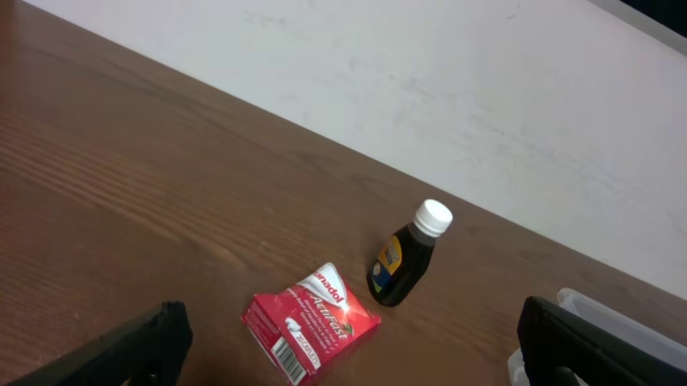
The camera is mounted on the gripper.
For the dark bottle at 406,263 versus the red box at 311,321, the deeper object is the dark bottle.
Point 497,76 is farther from the camera than point 140,193 by 20.3 centimeters.
Comparing point 468,288 and point 151,206, the more distant object is point 468,288.
The depth offset of point 482,236 relative to point 340,364 is 28.4 centimeters.
From the lens, point 629,313 is about 56.2 centimeters away.
The segment joining the red box at 311,321 and the dark bottle at 406,263 has a length of 10.8 centimeters.
The 3D distance between point 629,313 and point 340,364 comes to 55.0 centimeters.
